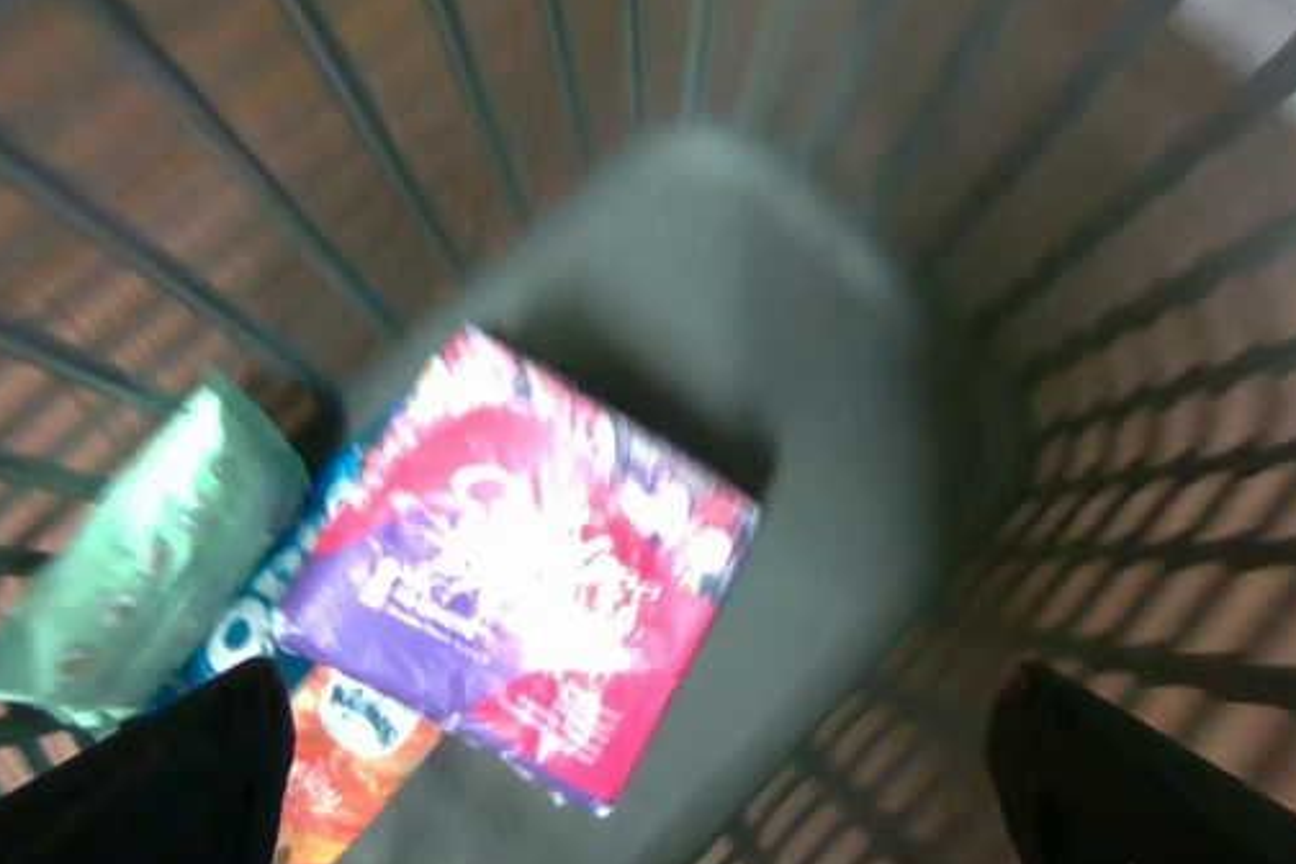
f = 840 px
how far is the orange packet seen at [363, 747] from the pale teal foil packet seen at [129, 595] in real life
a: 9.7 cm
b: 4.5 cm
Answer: a
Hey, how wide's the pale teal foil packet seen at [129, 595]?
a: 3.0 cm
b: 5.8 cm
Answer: b
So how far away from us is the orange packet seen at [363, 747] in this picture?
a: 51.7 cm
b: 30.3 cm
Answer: b
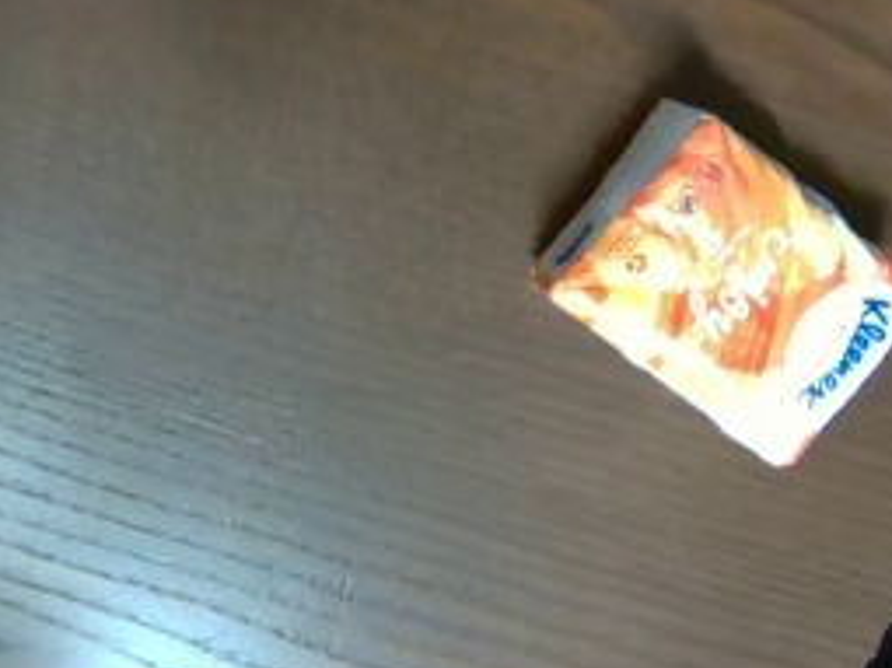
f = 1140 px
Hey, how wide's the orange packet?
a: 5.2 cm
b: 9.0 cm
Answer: a
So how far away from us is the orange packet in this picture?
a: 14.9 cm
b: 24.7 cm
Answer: b
